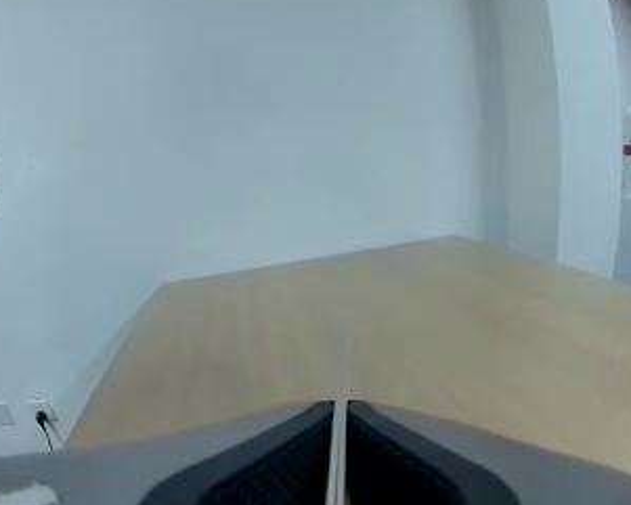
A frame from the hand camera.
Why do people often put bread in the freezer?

Freezing bread slows down mould and staling, so it keeps for longer.

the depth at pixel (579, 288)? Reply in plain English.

Somewhere near 0.532 m.

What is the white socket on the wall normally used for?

It is used to supply electricity to devices that are plugged into it.

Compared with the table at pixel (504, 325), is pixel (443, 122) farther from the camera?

yes

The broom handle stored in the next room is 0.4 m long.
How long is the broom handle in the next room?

The broom handle is 0.4 m long.

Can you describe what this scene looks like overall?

A bare, light wood-coloured surface with grey edging stretches out in front of plain pale walls. The dark, textured fingers of a gripper poke in at the bottom of the view. At the lower left, a black plug with a cord is in a wall socket.

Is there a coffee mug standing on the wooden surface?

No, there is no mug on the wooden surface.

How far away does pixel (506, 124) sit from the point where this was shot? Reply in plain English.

Approximately 1.095 m.

